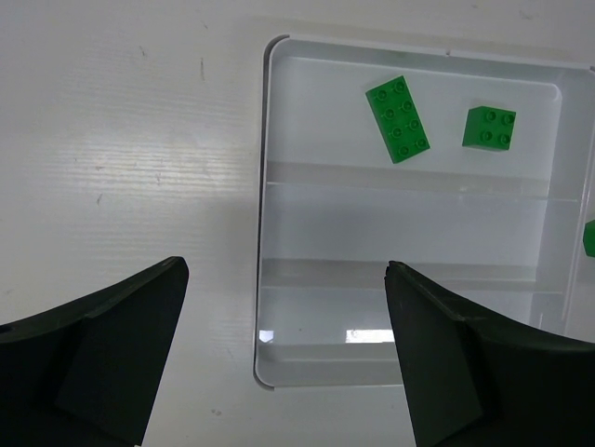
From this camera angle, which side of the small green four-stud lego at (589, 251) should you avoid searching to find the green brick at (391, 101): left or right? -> right
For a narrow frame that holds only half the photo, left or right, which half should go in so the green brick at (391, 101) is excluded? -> left
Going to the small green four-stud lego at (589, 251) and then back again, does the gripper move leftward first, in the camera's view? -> no
